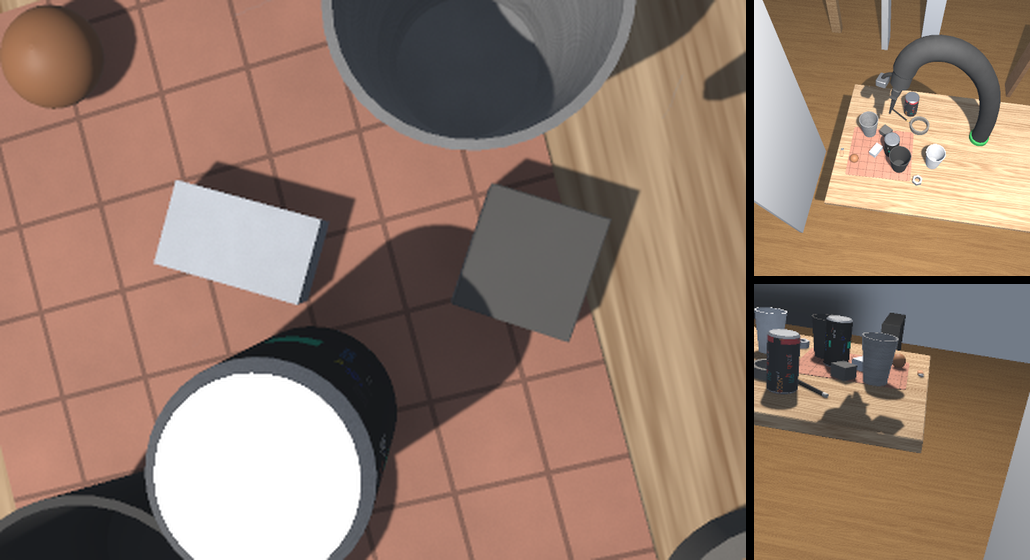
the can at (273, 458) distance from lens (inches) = 10.5
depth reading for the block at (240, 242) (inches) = 14.3
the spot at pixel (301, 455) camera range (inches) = 10.5
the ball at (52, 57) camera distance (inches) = 13.9
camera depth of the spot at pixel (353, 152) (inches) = 15.2
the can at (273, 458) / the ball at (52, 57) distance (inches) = 7.2
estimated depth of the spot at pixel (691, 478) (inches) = 15.0
